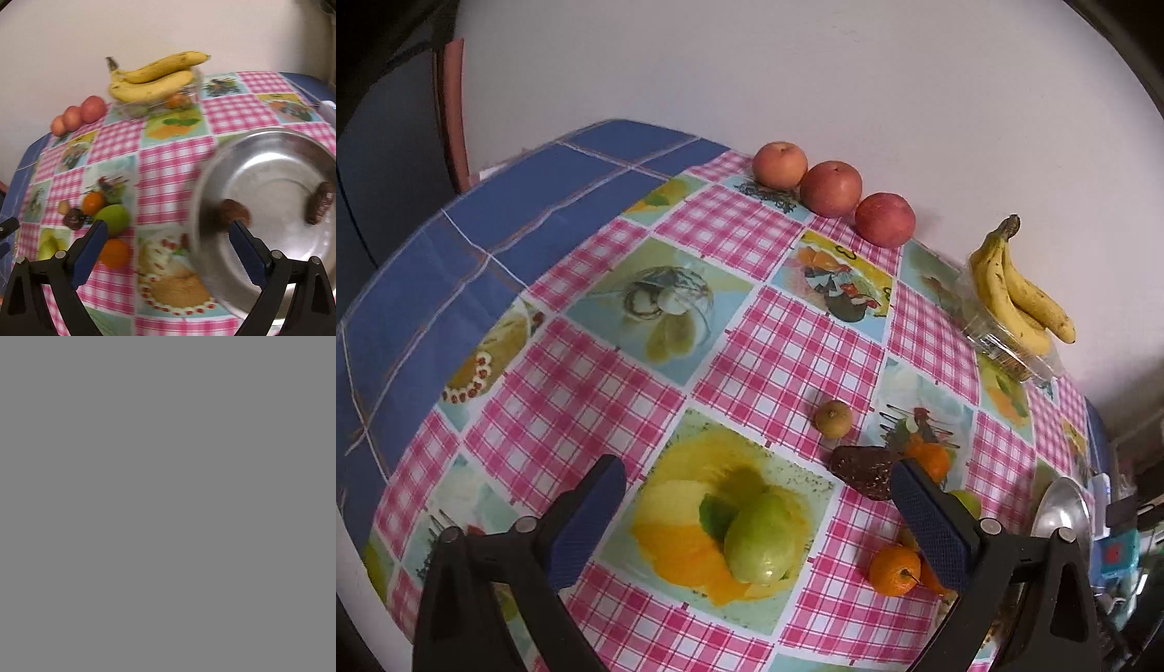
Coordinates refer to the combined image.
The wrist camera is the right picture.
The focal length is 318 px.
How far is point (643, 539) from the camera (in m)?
0.156
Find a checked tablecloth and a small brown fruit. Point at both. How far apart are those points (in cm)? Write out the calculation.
Checked tablecloth: at (790, 356), depth ≈ 24.4 cm
Small brown fruit: at (834, 419), depth ≈ 20.4 cm
Gap in the image plane ≈ 4.9 cm
Depth gap = 24.4 - 20.4 = 4.0 cm
Distance = √(gap in the image plane² + depth gap²) = √(4.9² + 4.0²) = 6.3 cm
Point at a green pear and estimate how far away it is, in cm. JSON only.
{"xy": [761, 537], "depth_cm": 14.4}
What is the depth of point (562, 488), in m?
0.156
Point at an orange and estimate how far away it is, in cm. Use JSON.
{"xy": [894, 571], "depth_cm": 15.3}
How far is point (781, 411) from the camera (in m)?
0.220
